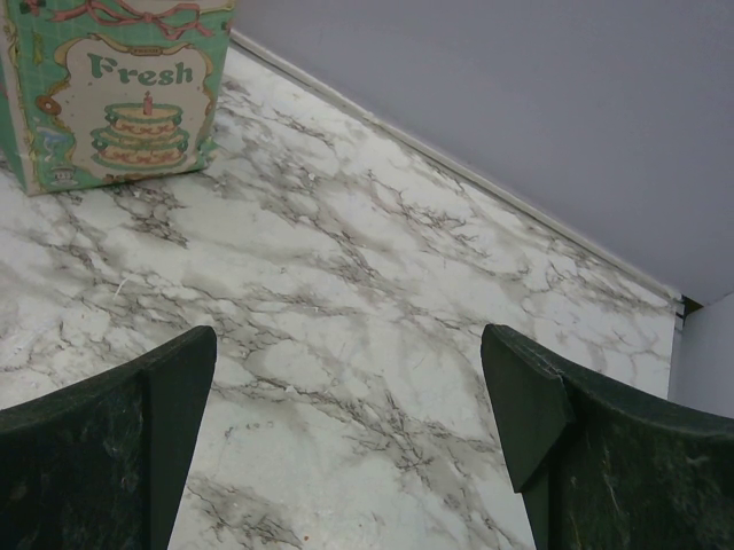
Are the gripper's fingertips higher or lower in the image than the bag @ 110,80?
In the image, the gripper's fingertips appear lower than the bag @ 110,80.
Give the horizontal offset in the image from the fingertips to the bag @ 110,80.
From here, 210 millimeters to the left.
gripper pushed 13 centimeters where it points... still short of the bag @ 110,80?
Yes.
